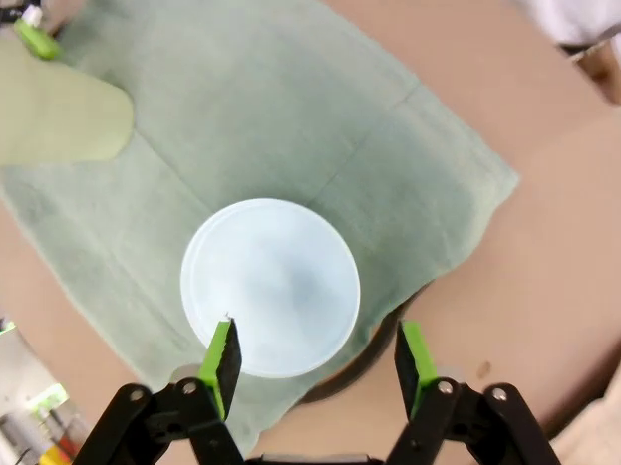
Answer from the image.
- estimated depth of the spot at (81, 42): 273 mm
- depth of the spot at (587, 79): 217 mm
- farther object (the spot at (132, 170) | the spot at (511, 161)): The spot at (132, 170)
